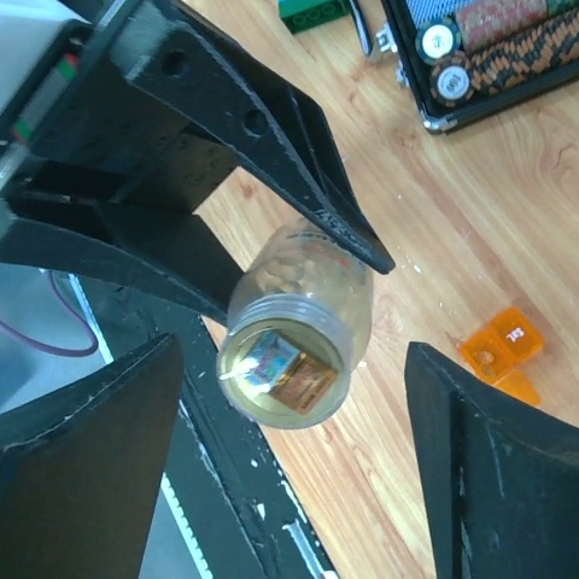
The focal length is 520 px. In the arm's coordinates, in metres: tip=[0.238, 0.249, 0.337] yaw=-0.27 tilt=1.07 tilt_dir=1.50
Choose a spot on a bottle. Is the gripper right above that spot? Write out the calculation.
Bottle: pixel (293, 346)
Where the gripper would land: (291, 349)
Offset right in the picture ≈ 0.002 m
Offset up in the picture ≈ 0.001 m
Picture right, in the arm's axes = (cos(yaw), sin(yaw)) = (cos(-0.27), sin(-0.27)) = (0.964, -0.267)
Picture up, in the arm's axes = (-sin(yaw), cos(yaw)) = (0.267, 0.964)
Move = offset right * picture right + offset up * picture up = 0.002 * (0.964, -0.267) + 0.001 * (0.267, 0.964) = (0.002, 0.000) m
Goal = tip + move = (0.238, 0.249) + (0.002, 0.000) = (0.240, 0.249) m
Distance to move = sqrt(0.002^2 + 0.000^2) = 0.002 m
Lined up (within 0.02 m)? 0.002 < 0.02, so yes
